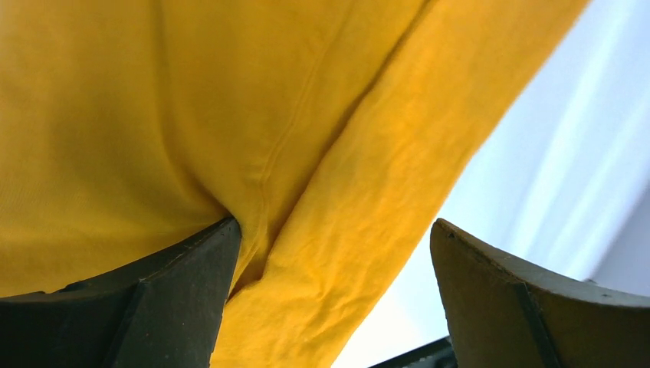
**Question:** What depth does the camera see the point at 588,237 at in centimetres? Answer in JSON.
**Answer:** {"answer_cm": 44.9}

**Question:** Could you estimate how far the point at 119,350 is from the camera in centimetres? Answer in JSON.
**Answer:** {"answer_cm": 6.9}

**Question:** camera distance: the point at 477,110 less than the point at 153,188? Answer in JSON.
**Answer:** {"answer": false}

**Question:** how far apart the point at 559,179 and the point at 70,188
Measure in centimetres. Answer in JSON.
**Answer:** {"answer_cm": 37.2}

**Question:** Estimate how far from the lens the point at 70,188 is. Measure in centimetres. Answer in JSON.
**Answer:** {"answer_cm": 11.1}

**Question:** What's the depth of the point at 470,280 in this frame in centimetres? Answer in JSON.
**Answer:** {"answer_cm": 10.4}

**Question:** Looking at this photo, what's the depth of the point at 559,179 in centimetres? Answer in JSON.
**Answer:** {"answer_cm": 31.7}

**Question:** Give me the direct distance from the point at 153,188 to the point at 588,237. Measure in centimetres. Answer in JSON.
**Answer:** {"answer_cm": 53.6}

